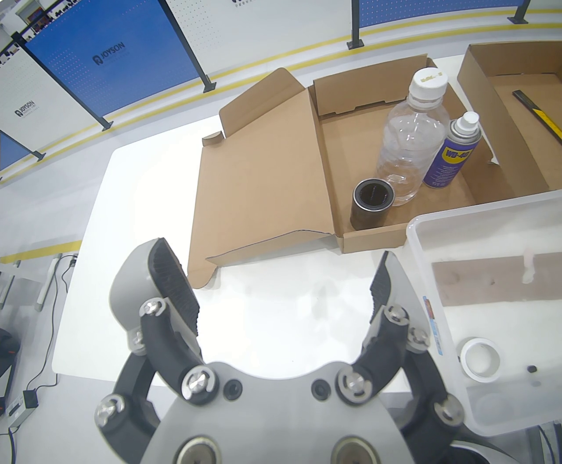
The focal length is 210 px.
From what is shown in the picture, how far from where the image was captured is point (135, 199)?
0.505 meters

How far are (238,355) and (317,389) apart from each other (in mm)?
287

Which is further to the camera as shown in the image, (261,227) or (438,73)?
(261,227)

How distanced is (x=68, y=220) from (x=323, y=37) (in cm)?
302.1

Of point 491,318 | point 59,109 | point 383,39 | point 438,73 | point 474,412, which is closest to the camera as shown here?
point 438,73

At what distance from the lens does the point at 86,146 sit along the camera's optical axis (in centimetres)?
253.5

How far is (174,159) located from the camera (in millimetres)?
519

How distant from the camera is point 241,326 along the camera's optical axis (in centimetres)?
32.3

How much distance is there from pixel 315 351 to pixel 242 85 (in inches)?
98.69

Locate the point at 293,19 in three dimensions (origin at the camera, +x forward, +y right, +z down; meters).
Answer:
(1.709, 0.147, -1.934)

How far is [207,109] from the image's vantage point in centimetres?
208.1

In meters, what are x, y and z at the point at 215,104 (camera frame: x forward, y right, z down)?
(2.075, -0.618, -1.388)

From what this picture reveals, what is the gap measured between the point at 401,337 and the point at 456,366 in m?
0.157

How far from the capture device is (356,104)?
0.402 meters

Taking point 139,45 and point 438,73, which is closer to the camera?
point 438,73

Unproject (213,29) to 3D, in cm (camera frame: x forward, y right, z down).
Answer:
(176.0, -56.8, -189.6)

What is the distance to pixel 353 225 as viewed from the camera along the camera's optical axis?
32.5cm

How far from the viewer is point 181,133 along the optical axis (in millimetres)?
552

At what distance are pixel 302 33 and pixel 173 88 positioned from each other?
1.467 metres

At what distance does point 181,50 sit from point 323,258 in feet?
8.624

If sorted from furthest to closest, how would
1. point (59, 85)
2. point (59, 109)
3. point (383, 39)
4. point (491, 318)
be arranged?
point (59, 109)
point (59, 85)
point (383, 39)
point (491, 318)

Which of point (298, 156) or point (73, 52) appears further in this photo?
point (73, 52)

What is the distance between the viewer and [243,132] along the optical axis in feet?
1.468
